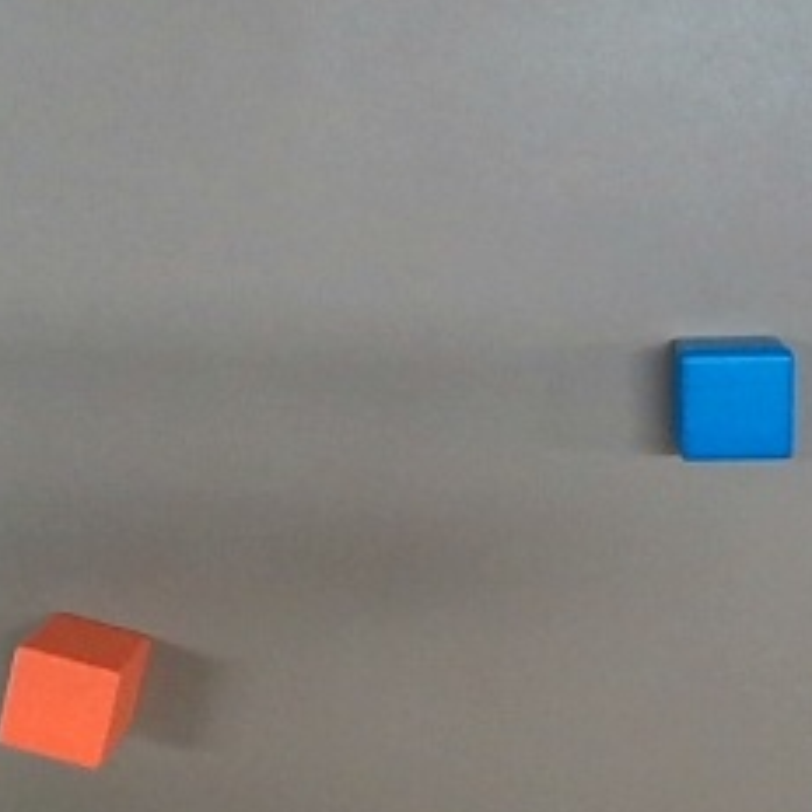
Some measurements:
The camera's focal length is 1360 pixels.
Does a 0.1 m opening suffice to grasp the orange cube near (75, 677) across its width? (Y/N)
Y
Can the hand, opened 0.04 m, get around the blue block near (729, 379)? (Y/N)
N
